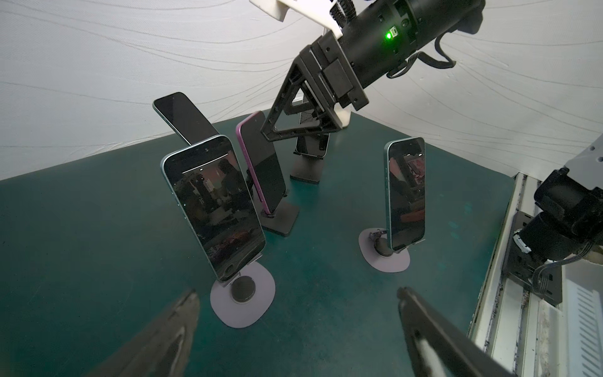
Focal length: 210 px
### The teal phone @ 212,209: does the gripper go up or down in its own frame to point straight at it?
Down.

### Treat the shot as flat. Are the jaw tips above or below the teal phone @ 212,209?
Below.

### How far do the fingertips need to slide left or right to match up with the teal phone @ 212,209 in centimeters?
Left by 8.6 cm.

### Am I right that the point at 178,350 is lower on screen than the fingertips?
Yes.

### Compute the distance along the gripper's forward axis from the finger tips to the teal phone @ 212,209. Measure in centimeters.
12.3 cm.

